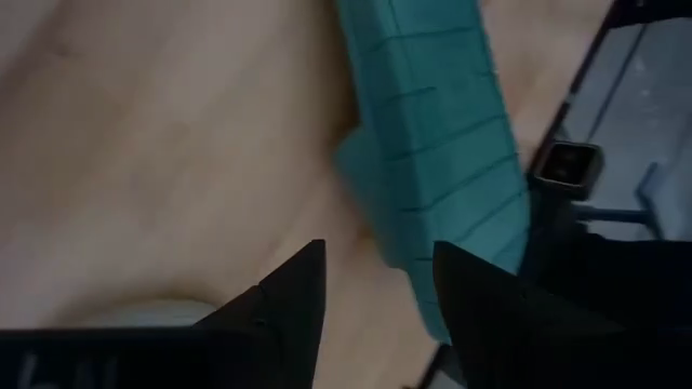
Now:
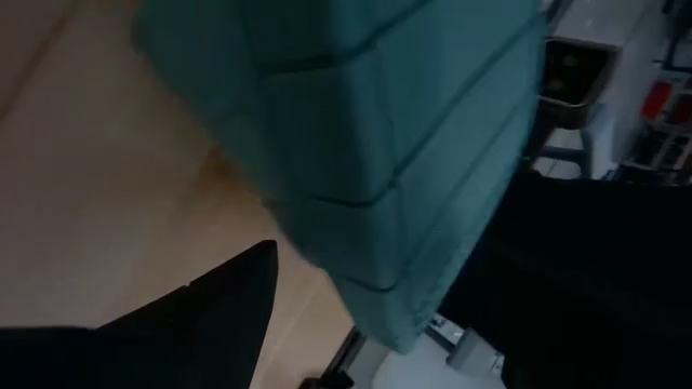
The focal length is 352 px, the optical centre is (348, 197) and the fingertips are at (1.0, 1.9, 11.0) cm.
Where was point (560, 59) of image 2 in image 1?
[562, 156]
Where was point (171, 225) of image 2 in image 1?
[342, 269]
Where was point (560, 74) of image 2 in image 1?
[562, 165]
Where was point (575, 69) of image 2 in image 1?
[574, 161]
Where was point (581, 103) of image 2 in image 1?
[580, 184]
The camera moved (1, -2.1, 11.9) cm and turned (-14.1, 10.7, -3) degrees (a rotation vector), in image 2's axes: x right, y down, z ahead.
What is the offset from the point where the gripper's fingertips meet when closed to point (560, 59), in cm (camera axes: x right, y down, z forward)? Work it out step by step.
Same point in image 1: (562, 156)
Lens distortion: small
Corrected for the turn = (562, 156) rotated by (14.1, -10.7, 3) degrees = (493, 81)
Shift in x = 493 - 560 = -67 px
Pixels from centre = 493 - 348 = 145 px
Depth = (focal length · move right - pixels from centre · move ahead) / shift = (352 · 1 - 145 · 11.9) / (-67) = (352 - 1725.5) / (-67) = -1373.5 / (-67) = 20.5 cm
Right of the camera ≈ 12.5 cm
Down from the camera ≈ -8.2 cm
From the fingertips = (right, down, depth) - fingertips = (12.5, -8.2, 20.5) - (1.0, 1.9, 11.0) = (11.5, -10.1, 9.5) cm
Between the fingers? no
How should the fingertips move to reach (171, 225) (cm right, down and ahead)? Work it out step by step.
Same point in image 1: (342, 269)
Lens distortion: small
Corrected for the turn = (342, 269) rotated by (14.1, -10.7, 3) degrees = (274, 180)
Shift in x = 274 - 171 = 103 px
Pixels from centre = 274 - 348 = -74 px
Depth = (focal length · move right - pixels from centre · move ahead) / shift = (352 · 1 - (-74) · 11.9) / 103 = (352 - (-880.6)) / 103 = 1232.6 / 103 = 12.0 cm
Right of the camera = (x - centre x) · depth / focal length = (171 - 348) · 12.0 / 352 = -6.0 cm
Down from the camera = (y - centre y) · depth / focal length = (225 - 197) · 12.0 / 352 = 1.0 cm
From the fingertips = (right, down, depth) - fingertips = (-6.0, 1.0, 12.0) - (1.0, 1.9, 11.0) = (-7.0, -0.9, 1.0) cm
Between the fingers? no
